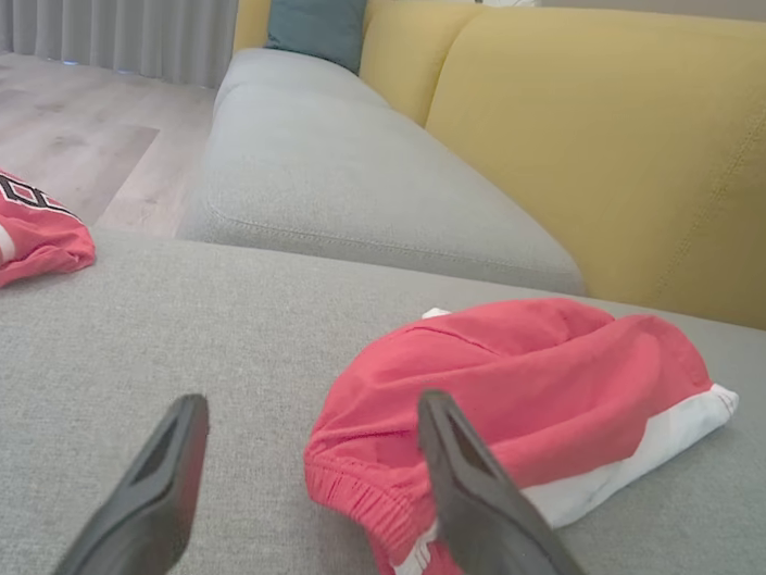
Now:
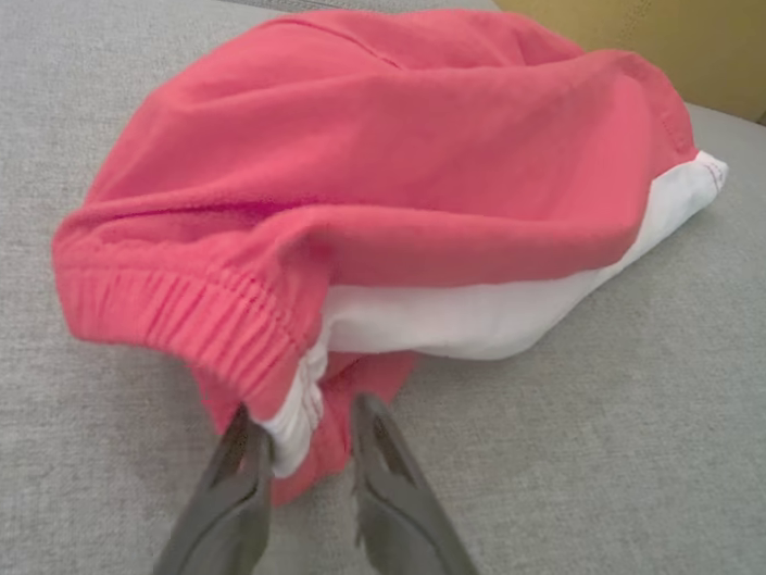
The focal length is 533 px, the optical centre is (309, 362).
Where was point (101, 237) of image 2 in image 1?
[335, 452]
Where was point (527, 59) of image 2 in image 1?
[570, 328]
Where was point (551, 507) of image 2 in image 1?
out of view
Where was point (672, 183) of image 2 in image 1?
[686, 410]
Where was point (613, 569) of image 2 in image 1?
out of view
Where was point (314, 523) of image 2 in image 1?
out of view
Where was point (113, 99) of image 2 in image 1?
[300, 347]
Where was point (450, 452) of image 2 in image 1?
out of view
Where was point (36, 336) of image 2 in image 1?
[275, 494]
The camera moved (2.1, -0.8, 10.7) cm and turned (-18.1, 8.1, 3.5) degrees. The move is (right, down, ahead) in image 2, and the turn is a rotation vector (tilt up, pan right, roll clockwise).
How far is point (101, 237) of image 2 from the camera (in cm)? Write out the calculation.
Same point in image 1: (335, 452)
Lens distortion: small
Without the rotation = (335, 452) rotated by (18.1, -8.1, -3.5) degrees = (259, 283)
Disparity in x = 259 - 101 = 158 px
Pixels from centre = 259 - 309 = -50 px
Depth = (focal length * move right - pixels from centre * move ahead) / disparity = (533 * 2.1 - (-50) * 10.7) / 158 = (1119.3 - (-535)) / 158 = 1654.3 / 158 = 10.5 cm
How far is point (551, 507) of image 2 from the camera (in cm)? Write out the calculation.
Same point in image 1: out of view, so can't triangulate
Depth by eye ≈ 14.4 cm
